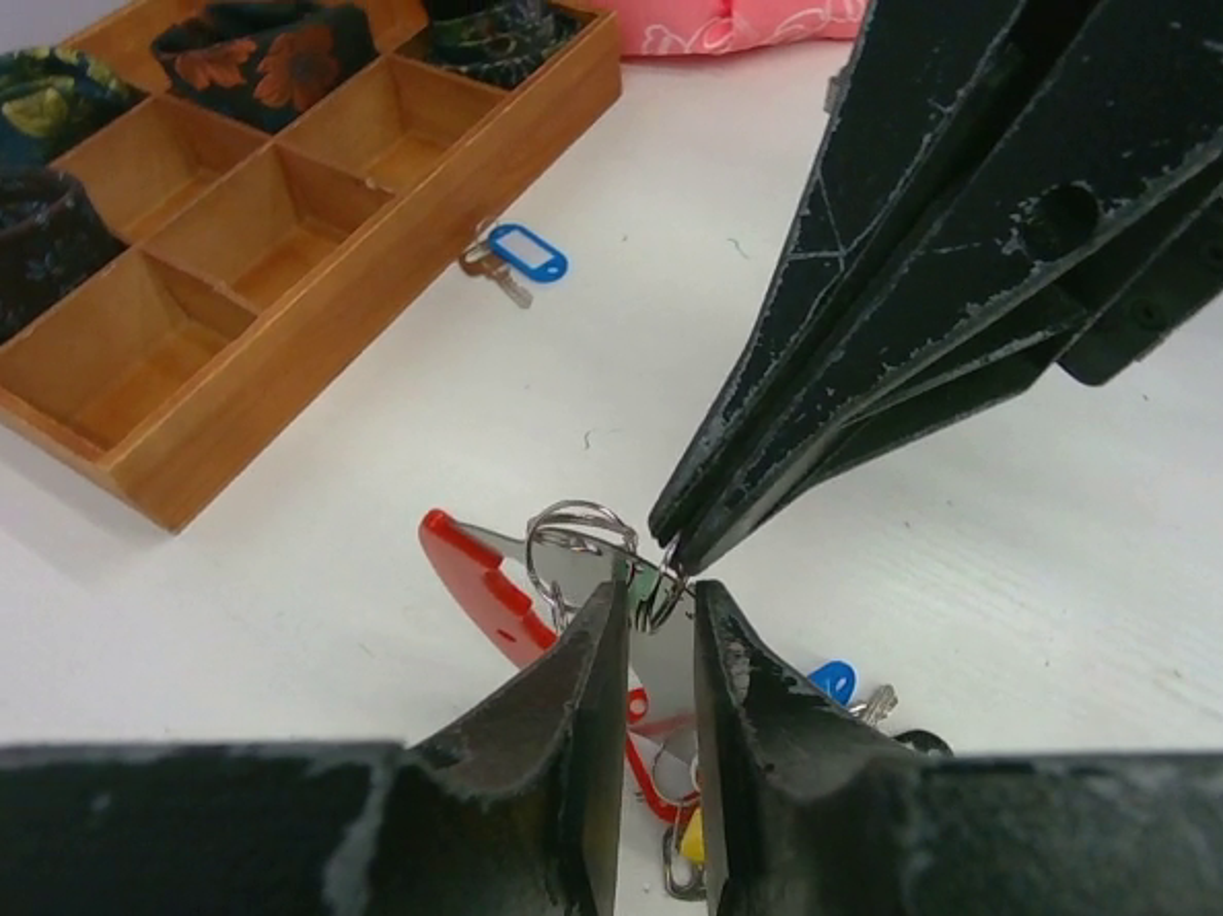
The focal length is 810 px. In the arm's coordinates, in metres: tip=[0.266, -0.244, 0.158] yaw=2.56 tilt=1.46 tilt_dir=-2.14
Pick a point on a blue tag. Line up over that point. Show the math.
Blue tag: at (528, 252)
Spot straight below the gripper: (658, 596)
Gap right in the image ≈ -0.077 m
Gap up in the image ≈ 0.257 m
Image right, in the arm's axes = (cos(yaw), sin(yaw)) = (cos(2.56), sin(2.56)) = (-0.836, 0.549)
Image up, in the arm's axes = (-sin(yaw), cos(yaw)) = (-0.549, -0.836)
Move = gap right * image right + gap up * image up = -0.077 * (-0.836, 0.549) + 0.257 * (-0.549, -0.836) = (-0.077, -0.257) m
Goal = tip + move = (0.266, -0.244) + (-0.077, -0.257) = (0.189, -0.501) m
Length of the move = sqrt((-0.077)^2 + (-0.257)^2) = 0.268 m
Lined up before the move (within 0.02 m)? 0.268 >= 0.02, so no
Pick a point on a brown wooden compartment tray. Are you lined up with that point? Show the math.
Brown wooden compartment tray: at (276, 248)
Spot straight below the gripper: (658, 596)
Gap right in the image ≈ -0.205 m
Gap up in the image ≈ 0.263 m
Image right, in the arm's axes = (cos(yaw), sin(yaw)) = (cos(2.56), sin(2.56)) = (-0.836, 0.549)
Image up, in the arm's axes = (-sin(yaw), cos(yaw)) = (-0.549, -0.836)
Move = gap right * image right + gap up * image up = -0.205 * (-0.836, 0.549) + 0.263 * (-0.549, -0.836) = (0.027, -0.332) m
Goal = tip + move = (0.266, -0.244) + (0.027, -0.332) = (0.293, -0.576) m
Length of the move = sqrt(0.027^2 + (-0.332)^2) = 0.333 m
Lined up (within 0.02 m)? 0.333 >= 0.02, so no
